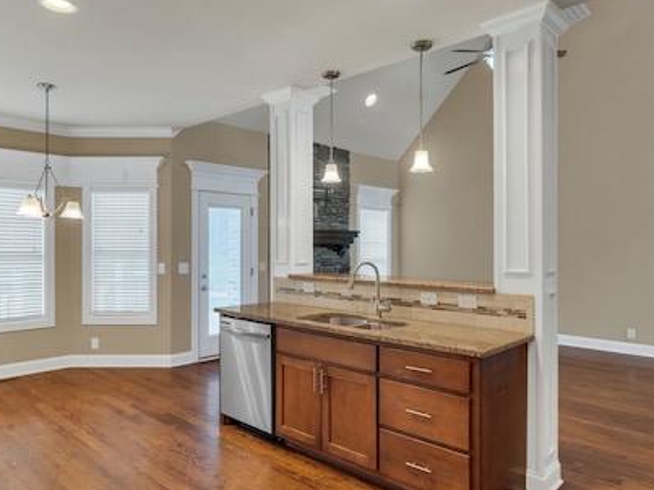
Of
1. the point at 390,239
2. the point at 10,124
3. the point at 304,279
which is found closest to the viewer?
the point at 304,279

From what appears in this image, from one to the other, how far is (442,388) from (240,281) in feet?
13.0

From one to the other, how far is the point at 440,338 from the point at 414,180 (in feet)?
19.5

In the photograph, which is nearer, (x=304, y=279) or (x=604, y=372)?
(x=304, y=279)

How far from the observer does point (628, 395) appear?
4.61 meters

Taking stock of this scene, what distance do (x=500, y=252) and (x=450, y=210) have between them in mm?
5180

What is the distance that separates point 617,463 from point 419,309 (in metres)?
1.55

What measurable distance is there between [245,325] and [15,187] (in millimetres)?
3216

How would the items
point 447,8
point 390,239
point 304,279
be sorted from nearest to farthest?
point 447,8, point 304,279, point 390,239

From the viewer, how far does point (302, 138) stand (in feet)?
13.7

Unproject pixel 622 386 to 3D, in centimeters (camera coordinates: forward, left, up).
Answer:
(485, -279, -135)

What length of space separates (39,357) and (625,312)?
22.2 feet

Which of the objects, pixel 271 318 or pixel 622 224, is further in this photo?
pixel 622 224

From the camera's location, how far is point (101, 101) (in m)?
4.44

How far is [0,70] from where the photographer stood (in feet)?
11.8

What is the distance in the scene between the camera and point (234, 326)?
3743 millimetres

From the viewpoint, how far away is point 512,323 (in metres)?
2.84

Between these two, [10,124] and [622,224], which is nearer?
[10,124]

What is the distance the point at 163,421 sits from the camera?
391cm

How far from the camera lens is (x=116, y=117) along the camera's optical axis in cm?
505

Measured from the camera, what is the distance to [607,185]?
636 cm

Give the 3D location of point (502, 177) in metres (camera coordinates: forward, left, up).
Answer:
(2.89, -0.98, 0.38)

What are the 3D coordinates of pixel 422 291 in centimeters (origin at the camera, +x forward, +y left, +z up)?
(329, -62, -30)
